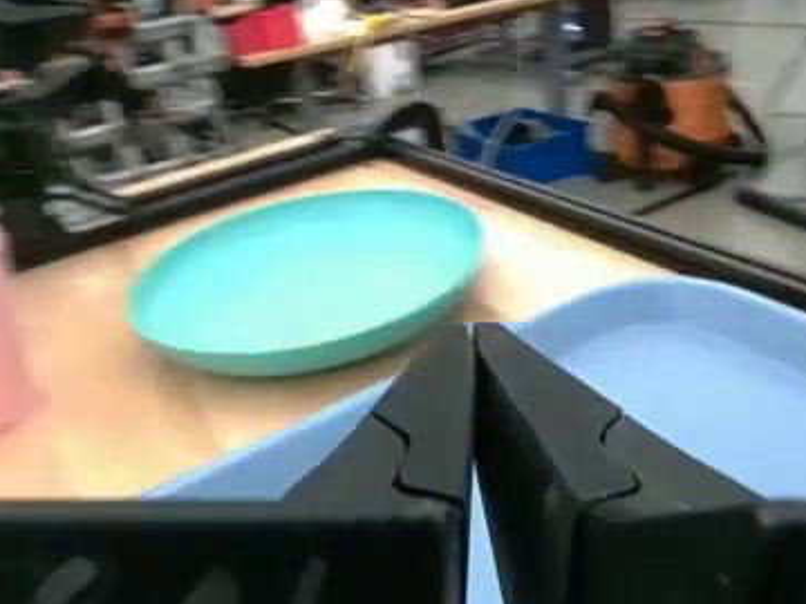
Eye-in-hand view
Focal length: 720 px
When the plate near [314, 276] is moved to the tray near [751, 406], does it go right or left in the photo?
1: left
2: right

2: right

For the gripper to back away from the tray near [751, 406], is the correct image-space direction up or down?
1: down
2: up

2: up

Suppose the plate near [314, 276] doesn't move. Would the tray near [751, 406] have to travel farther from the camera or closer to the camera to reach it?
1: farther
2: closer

1: farther

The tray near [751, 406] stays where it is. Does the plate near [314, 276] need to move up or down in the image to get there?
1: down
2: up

1: down

